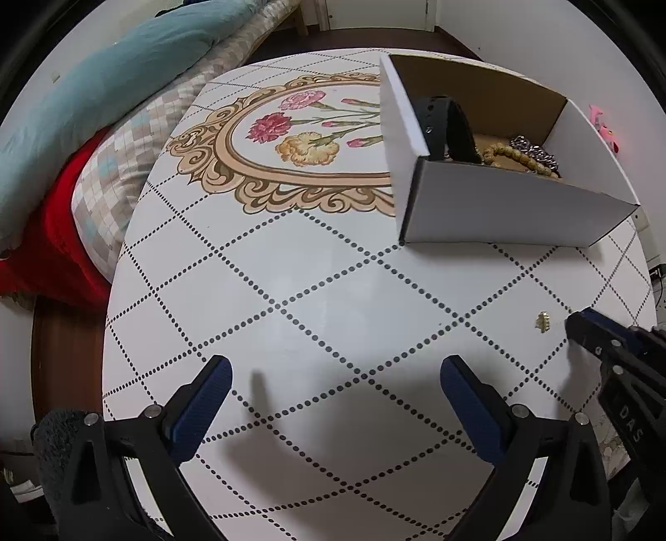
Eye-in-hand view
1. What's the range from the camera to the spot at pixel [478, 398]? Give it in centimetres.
Approx. 7.4 cm
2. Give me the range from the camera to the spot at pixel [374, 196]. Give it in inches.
Approx. 6.5 in
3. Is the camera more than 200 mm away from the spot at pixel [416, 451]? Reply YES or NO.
NO
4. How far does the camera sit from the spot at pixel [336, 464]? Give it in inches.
Approx. 4.5 in
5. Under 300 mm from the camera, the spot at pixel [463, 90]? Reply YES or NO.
YES
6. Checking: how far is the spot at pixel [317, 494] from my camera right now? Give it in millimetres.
Approx. 109 mm
